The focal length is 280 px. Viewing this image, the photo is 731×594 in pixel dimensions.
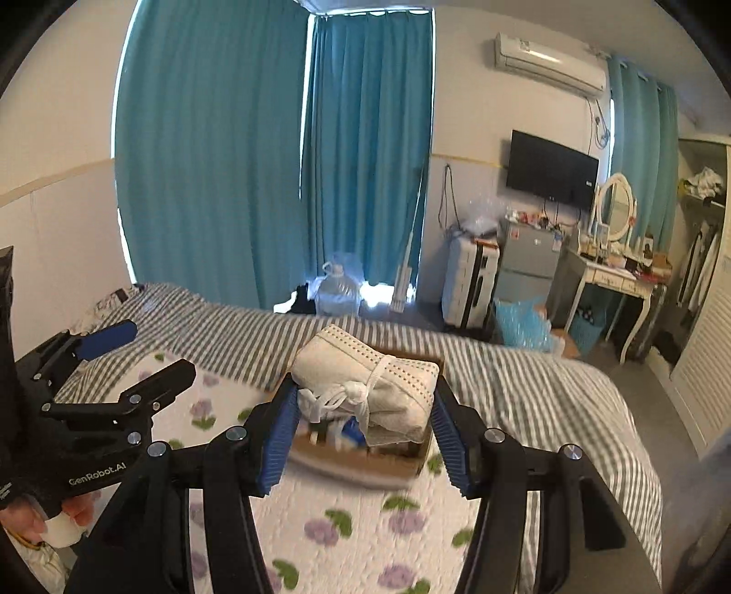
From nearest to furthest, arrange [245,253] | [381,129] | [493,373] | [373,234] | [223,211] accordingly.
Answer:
[493,373], [223,211], [245,253], [381,129], [373,234]

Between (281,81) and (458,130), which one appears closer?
(281,81)

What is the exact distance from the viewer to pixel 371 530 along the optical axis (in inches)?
11.29

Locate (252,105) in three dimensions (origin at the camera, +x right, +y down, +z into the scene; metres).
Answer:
(-0.607, -1.104, 1.165)

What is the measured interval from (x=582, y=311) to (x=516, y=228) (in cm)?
84.6

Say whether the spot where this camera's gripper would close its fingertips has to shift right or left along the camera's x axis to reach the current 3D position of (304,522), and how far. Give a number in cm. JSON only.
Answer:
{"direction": "left", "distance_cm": 8.1}

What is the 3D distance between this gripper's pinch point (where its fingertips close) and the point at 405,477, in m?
0.246

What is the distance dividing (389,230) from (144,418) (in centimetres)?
210.9

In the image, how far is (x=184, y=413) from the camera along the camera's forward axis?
0.420 metres

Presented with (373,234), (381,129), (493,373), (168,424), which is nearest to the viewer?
(168,424)

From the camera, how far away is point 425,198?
1872 millimetres

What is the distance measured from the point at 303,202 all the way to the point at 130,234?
145.5cm

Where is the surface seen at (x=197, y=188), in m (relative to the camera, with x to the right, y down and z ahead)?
(-0.742, -0.531, 1.020)

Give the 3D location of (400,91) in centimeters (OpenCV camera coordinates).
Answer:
(26.8, -155.8, 158.8)

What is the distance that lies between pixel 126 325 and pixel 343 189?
6.753 ft

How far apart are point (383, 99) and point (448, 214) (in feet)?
3.223

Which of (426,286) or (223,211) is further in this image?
(426,286)

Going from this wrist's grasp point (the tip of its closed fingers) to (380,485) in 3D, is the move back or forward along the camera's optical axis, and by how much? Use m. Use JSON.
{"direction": "forward", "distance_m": 0.203}

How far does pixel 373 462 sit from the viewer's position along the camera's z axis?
0.287 meters

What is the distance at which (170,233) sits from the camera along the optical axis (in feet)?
3.082

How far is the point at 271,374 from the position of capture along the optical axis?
513 millimetres

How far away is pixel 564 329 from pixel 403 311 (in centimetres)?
119.8

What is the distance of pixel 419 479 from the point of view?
353 mm

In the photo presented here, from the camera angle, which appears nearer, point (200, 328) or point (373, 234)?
point (200, 328)

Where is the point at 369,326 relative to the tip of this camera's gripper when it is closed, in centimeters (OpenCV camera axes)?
(1.3, 0.8, 52.6)

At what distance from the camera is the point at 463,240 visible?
1.589 m

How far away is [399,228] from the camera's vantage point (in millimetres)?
2065
